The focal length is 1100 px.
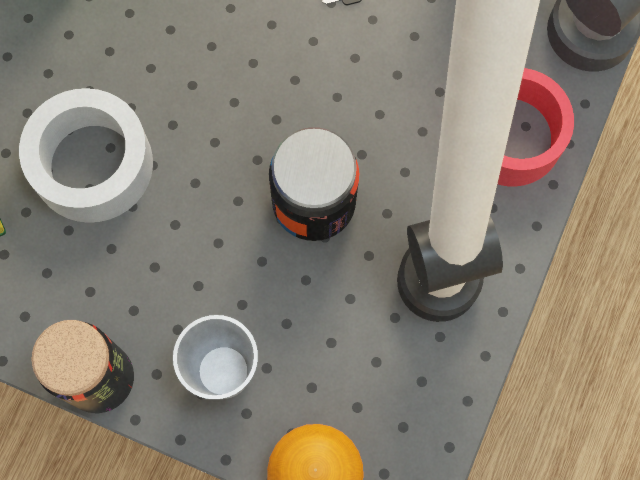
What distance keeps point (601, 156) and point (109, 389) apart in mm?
1195

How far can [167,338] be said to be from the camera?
97.3cm

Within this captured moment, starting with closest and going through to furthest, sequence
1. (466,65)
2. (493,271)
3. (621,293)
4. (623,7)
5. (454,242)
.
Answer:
1. (466,65)
2. (454,242)
3. (493,271)
4. (623,7)
5. (621,293)

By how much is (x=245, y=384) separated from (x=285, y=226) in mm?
165

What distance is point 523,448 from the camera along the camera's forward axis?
5.682 ft

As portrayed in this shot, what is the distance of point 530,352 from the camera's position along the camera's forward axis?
5.809 ft

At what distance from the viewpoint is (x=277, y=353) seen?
97.0 centimetres

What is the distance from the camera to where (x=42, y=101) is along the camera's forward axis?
3.375 ft

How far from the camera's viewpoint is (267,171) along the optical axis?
101.3 cm

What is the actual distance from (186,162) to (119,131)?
67mm

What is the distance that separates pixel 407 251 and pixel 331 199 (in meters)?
0.101

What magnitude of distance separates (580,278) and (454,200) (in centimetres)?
110.8

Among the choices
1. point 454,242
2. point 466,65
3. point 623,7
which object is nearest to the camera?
point 466,65

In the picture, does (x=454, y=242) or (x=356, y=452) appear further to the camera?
(x=356, y=452)

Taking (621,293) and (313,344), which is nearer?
(313,344)

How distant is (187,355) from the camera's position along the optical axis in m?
0.916

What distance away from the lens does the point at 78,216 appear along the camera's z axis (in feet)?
3.221

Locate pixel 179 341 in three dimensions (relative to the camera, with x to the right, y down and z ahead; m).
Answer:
(-0.113, 0.081, 0.886)

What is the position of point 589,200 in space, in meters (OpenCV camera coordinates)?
(0.448, -0.066, 1.836)

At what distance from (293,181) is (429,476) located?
0.913ft

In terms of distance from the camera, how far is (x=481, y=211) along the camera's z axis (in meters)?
0.765

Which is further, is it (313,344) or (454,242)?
(313,344)

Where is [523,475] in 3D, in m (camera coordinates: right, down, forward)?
(0.317, 0.367, 1.721)
